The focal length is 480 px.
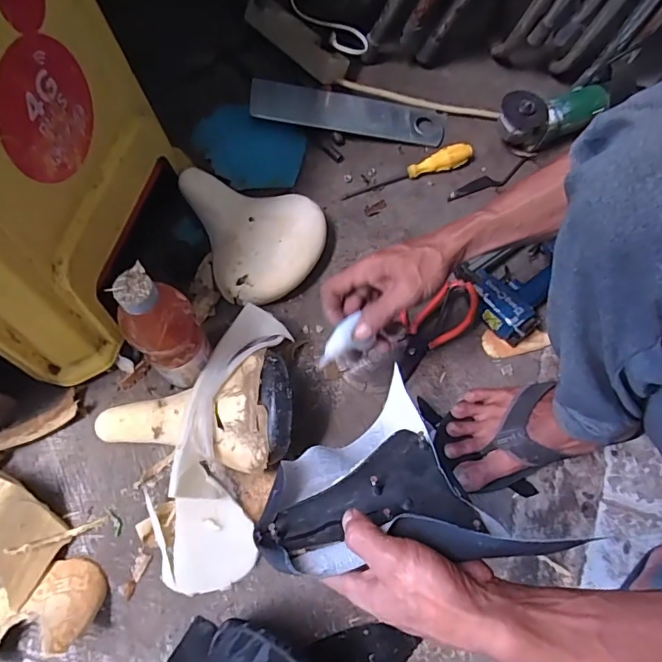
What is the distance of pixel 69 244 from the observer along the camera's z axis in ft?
1.560

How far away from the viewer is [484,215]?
1.500 ft

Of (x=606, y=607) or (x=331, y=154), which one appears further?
(x=331, y=154)

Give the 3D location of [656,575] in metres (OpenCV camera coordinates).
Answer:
(0.332, 0.249, 0.493)

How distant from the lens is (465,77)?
2.817 ft

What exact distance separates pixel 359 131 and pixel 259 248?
284 mm

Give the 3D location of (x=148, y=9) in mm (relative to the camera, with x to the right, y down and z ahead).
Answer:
(-297, -525, 789)

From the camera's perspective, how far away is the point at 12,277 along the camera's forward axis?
441 mm

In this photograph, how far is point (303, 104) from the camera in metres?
0.759

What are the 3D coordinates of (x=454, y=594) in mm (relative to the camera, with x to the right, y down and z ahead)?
(78, 167, 306)

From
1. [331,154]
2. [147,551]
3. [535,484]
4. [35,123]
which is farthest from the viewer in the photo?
[331,154]

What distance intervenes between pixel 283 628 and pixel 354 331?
1.083ft

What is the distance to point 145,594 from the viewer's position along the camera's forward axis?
1.706ft

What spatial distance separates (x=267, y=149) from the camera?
73.6 centimetres

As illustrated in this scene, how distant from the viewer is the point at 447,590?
30.7 cm

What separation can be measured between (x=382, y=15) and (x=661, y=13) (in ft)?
1.370

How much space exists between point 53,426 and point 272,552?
1.154 ft

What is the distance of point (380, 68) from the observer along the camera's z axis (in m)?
0.835

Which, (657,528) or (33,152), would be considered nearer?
(33,152)

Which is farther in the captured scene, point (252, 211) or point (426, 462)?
point (252, 211)

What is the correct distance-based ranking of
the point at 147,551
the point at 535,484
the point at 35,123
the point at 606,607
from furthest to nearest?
1. the point at 535,484
2. the point at 147,551
3. the point at 35,123
4. the point at 606,607

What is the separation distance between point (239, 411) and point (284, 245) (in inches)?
9.32

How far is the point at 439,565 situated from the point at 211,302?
1.447ft
